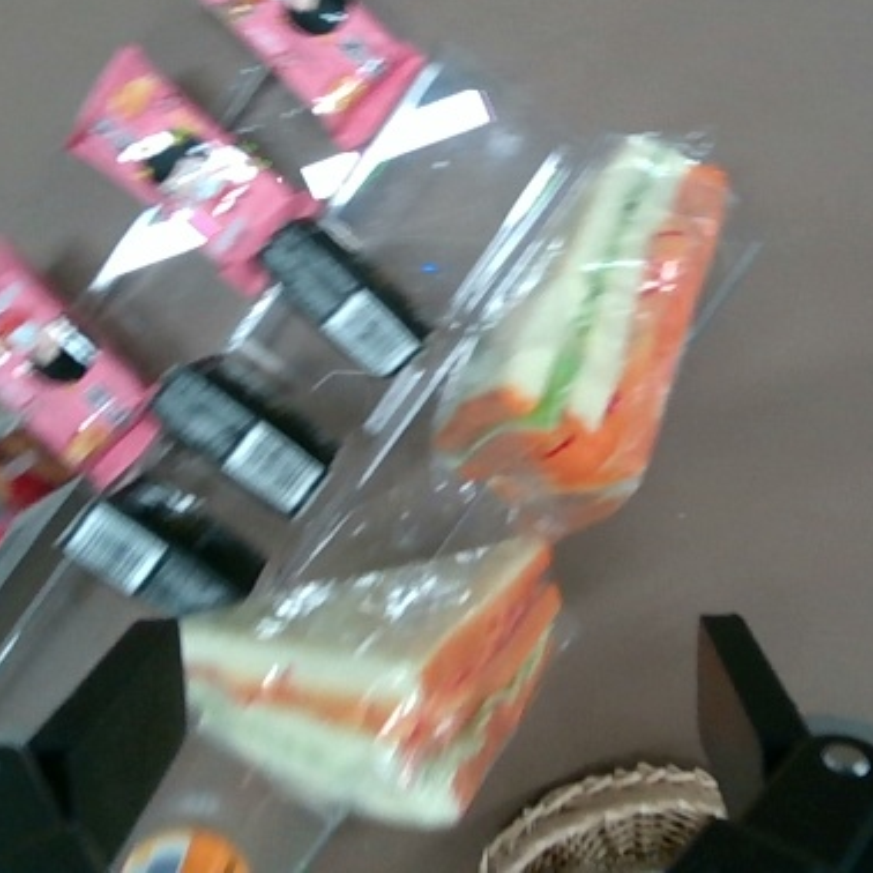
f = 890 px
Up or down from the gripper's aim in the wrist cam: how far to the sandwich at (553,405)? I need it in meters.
0.019 up
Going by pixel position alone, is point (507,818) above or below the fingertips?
Below.
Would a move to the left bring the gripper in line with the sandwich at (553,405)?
No.
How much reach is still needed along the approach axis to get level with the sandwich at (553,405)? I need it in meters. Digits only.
0.089
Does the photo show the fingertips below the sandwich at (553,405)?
Yes.
